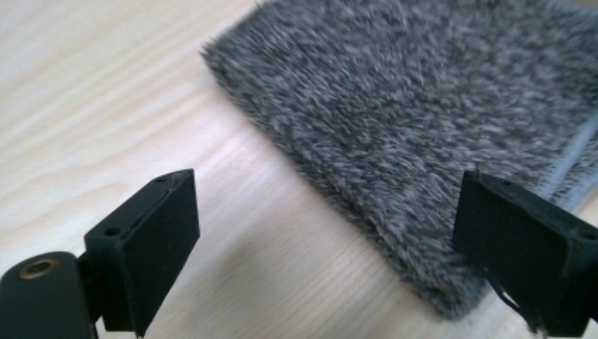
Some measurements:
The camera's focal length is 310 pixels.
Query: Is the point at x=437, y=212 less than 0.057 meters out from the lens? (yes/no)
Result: No.
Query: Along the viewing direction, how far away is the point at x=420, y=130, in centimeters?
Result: 11.9
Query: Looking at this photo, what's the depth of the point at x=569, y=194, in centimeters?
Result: 10.4
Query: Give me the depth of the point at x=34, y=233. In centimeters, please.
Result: 12.0
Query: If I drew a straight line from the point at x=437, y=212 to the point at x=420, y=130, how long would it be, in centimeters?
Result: 3.2
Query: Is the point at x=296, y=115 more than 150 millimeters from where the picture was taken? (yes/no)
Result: No.
